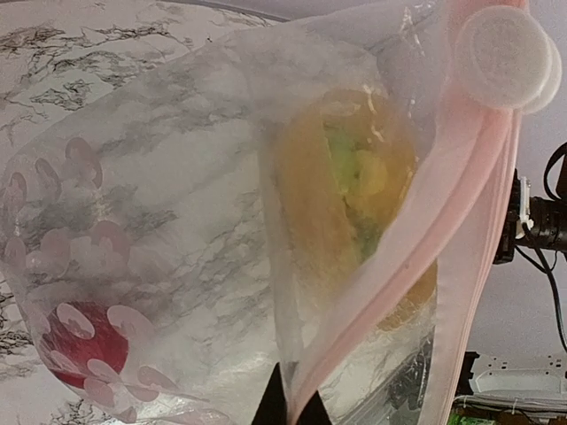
the spot at x=155, y=212–the spot at x=187, y=65 distance (cm): 20.3
the spot at x=155, y=212 z-depth (cm): 29.7
the spot at x=523, y=265 z distance from camera (cm): 52.8
farther object (the spot at x=187, y=65 | the spot at x=283, y=24): spot at x=283, y=24
depth to the spot at x=159, y=203 (cm): 30.1
